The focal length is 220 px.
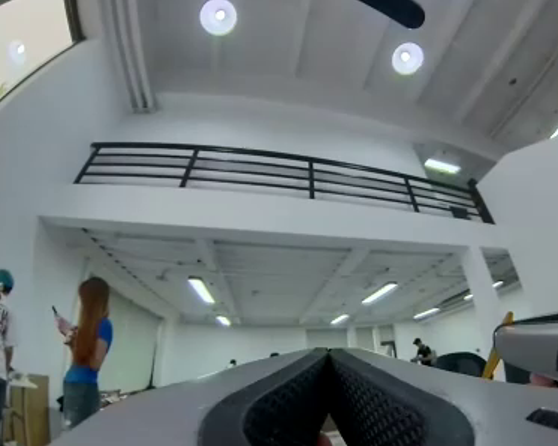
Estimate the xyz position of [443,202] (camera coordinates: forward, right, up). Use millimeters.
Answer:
(2888, 2495, 351)

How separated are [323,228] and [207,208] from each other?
1.132 meters

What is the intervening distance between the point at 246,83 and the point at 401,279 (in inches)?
180.22

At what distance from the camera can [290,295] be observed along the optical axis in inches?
172.04

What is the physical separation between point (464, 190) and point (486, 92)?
327.8cm

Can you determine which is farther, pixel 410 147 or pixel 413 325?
pixel 413 325

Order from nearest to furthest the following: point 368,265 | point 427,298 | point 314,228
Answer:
point 314,228 < point 368,265 < point 427,298

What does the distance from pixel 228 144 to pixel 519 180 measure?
4.254 m

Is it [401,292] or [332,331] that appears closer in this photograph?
[401,292]

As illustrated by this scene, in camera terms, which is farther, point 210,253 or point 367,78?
point 367,78

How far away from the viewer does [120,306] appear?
378.4 cm

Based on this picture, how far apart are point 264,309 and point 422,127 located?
17.231ft

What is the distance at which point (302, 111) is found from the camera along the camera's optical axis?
353.4 cm

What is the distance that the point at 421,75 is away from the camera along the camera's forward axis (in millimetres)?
3778

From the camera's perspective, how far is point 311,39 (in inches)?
140.87

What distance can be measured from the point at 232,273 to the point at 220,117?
7.951 ft

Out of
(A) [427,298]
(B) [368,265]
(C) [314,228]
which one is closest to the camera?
(C) [314,228]

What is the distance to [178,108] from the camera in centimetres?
353.9

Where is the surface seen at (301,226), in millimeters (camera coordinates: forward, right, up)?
(2152, 212, -34)

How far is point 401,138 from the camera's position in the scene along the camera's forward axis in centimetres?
374.5

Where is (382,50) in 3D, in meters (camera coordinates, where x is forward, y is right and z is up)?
(3.580, 1.861, 3.486)

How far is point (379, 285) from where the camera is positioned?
3.968 meters

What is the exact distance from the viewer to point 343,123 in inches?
143.41
